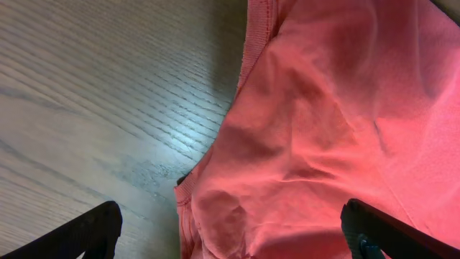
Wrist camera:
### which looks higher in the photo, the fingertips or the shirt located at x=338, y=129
the shirt located at x=338, y=129

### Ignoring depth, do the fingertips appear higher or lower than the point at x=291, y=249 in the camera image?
higher

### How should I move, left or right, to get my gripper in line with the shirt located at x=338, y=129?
right

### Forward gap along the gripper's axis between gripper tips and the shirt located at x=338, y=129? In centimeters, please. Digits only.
7.1

